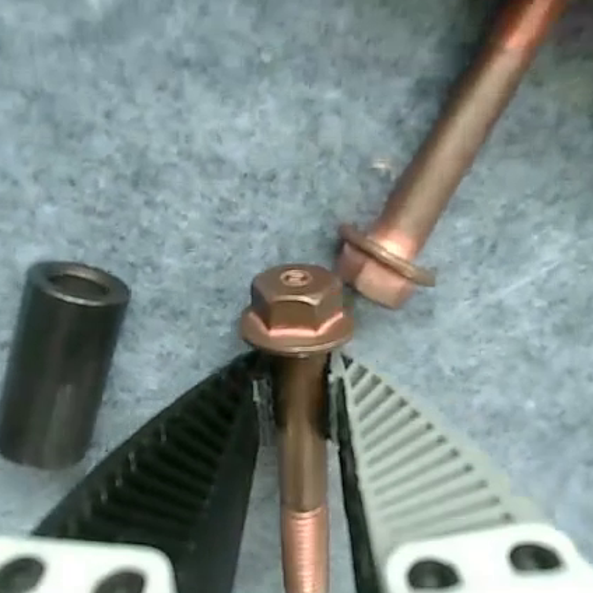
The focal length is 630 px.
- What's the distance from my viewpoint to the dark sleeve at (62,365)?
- About 10.9 cm.
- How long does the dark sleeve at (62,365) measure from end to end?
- 3.7 cm.
